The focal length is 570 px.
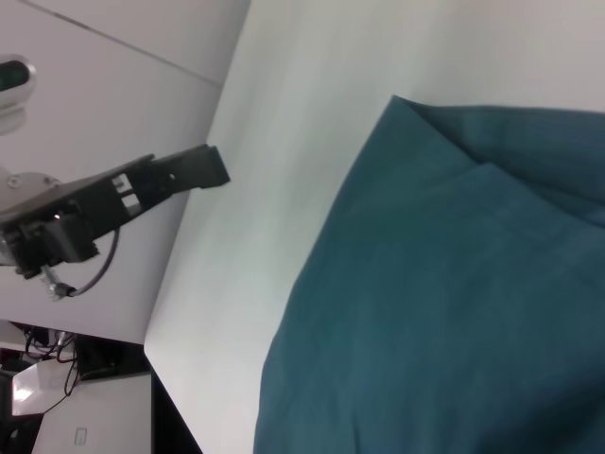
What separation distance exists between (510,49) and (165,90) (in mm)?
612

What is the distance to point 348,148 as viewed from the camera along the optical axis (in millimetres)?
443

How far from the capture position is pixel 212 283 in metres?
0.632

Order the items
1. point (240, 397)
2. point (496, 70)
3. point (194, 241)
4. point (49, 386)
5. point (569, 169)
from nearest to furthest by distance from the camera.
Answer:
1. point (569, 169)
2. point (496, 70)
3. point (240, 397)
4. point (194, 241)
5. point (49, 386)

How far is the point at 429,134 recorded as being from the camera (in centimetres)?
33.7

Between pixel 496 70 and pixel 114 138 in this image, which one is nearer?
pixel 496 70

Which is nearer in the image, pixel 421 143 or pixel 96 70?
pixel 421 143

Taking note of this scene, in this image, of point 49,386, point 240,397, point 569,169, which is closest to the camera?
point 569,169

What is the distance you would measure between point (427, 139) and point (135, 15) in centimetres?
60.3

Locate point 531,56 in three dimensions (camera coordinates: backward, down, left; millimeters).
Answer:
(-302, -91, -117)

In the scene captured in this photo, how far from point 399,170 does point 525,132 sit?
0.082 m

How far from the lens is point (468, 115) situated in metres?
0.324

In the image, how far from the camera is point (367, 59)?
17.88 inches

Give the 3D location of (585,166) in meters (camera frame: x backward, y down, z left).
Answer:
(-0.251, -0.028, -0.120)

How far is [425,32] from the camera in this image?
394mm

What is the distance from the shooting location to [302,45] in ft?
1.890

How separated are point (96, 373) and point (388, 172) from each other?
1671mm

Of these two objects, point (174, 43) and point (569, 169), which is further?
point (174, 43)

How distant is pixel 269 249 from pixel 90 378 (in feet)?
4.876

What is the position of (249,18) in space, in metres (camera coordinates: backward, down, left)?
(-0.764, -0.281, 0.077)

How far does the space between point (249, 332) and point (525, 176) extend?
30.9 cm

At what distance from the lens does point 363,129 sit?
0.431m

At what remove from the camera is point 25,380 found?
1850 mm
